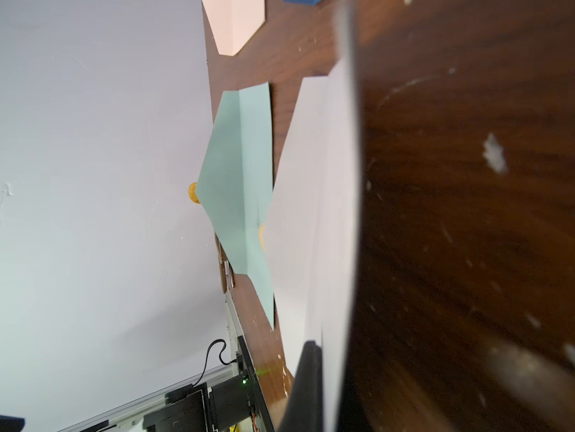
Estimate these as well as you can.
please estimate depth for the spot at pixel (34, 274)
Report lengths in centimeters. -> Approximately 54.1 cm.
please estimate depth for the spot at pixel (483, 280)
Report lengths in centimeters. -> Approximately 6.6 cm.
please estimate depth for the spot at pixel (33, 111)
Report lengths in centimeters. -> Approximately 48.2 cm.
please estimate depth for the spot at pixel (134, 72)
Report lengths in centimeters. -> Approximately 51.2 cm.
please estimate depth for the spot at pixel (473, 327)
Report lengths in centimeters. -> Approximately 7.0 cm.
